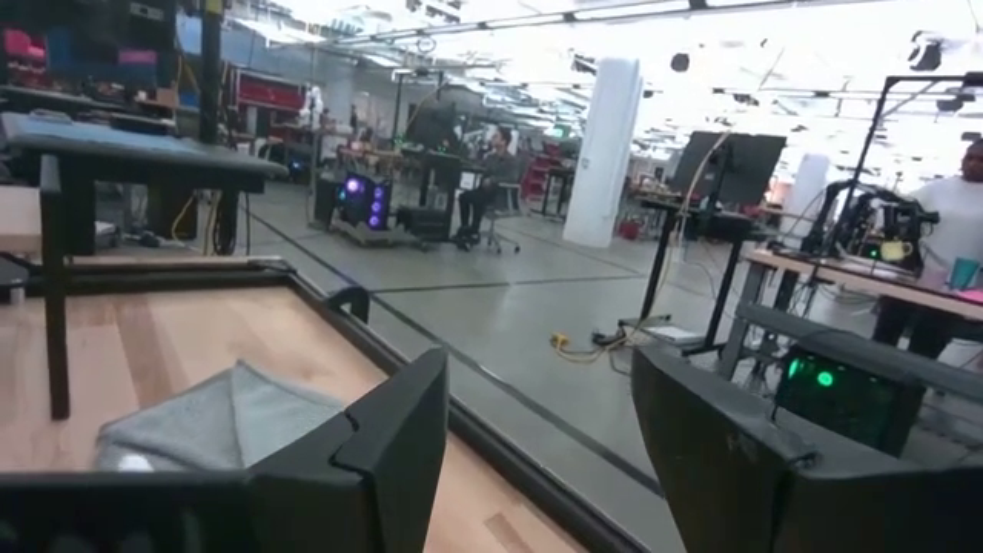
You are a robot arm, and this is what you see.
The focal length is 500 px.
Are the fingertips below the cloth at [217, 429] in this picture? no
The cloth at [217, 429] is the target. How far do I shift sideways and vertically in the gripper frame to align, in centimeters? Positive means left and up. (+22.9, -19.3)
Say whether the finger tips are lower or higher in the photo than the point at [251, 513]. higher
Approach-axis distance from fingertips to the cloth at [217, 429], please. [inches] 9.0
